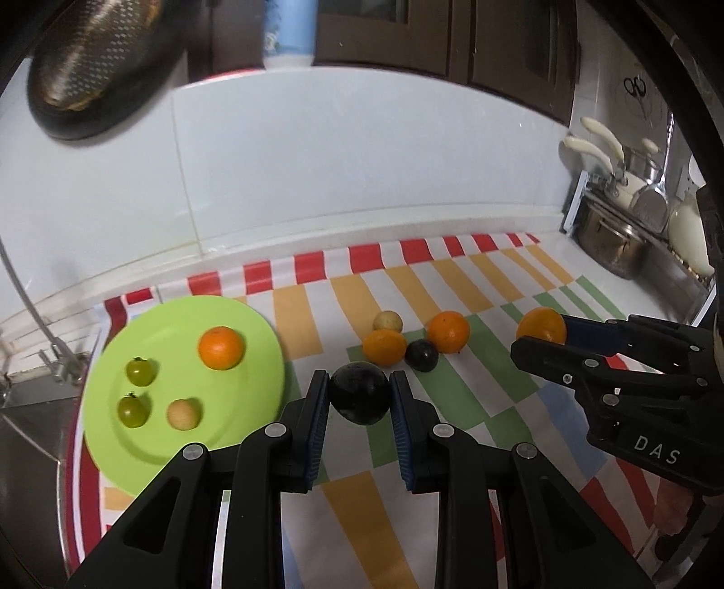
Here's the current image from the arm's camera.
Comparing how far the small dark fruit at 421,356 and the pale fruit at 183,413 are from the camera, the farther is the small dark fruit.
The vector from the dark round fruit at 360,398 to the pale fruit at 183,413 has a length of 15.5 centimetres.
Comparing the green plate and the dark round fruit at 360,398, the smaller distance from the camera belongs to the dark round fruit.
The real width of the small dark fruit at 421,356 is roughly 2.9 centimetres.
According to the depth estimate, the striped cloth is 32.6 centimetres from the camera.
